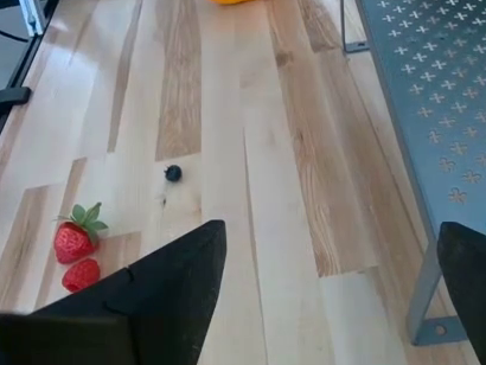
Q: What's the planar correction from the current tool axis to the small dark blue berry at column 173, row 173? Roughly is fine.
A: To line the gripper up with the small dark blue berry at column 173, row 173 in its own frame, it should move 13 centimetres to the left and 7 centimetres down.
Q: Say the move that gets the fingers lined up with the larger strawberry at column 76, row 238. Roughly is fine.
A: Move the gripper 19 centimetres to the left and 10 centimetres down.
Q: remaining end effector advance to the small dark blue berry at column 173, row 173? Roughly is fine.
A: 24 centimetres more.
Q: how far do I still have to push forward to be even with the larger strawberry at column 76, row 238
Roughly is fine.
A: Looks like 17 centimetres.
